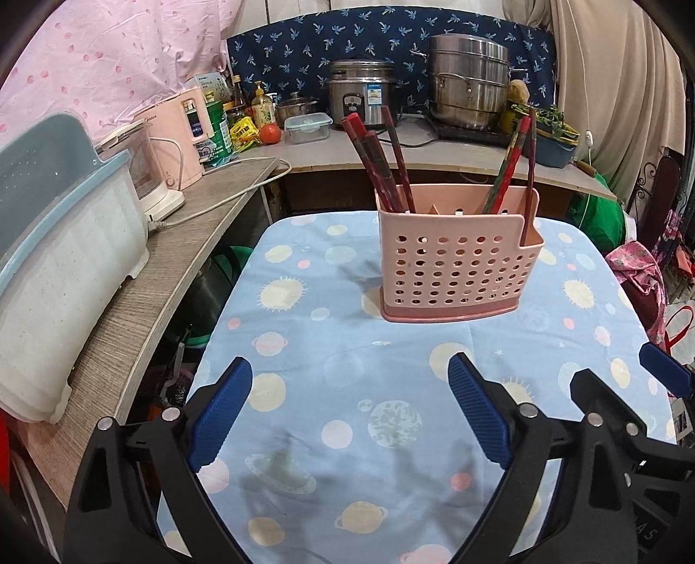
How far off is the spot at column 534, row 116 from whoever took this picture?
a) 35 cm
b) 20 cm
c) 104 cm
d) 60 cm
Answer: b)
How much distance separates the camera from the spot at column 203, row 474?
a) 138 cm
b) 19 cm
c) 37 cm
d) 72 cm
Answer: b)
I want to know how far the spot at column 521, row 190 is from the camera.
a) 12 cm
b) 25 cm
c) 17 cm
Answer: b)
Range to the spot at column 383, row 99?
a) 73 cm
b) 208 cm
c) 123 cm
Answer: a)
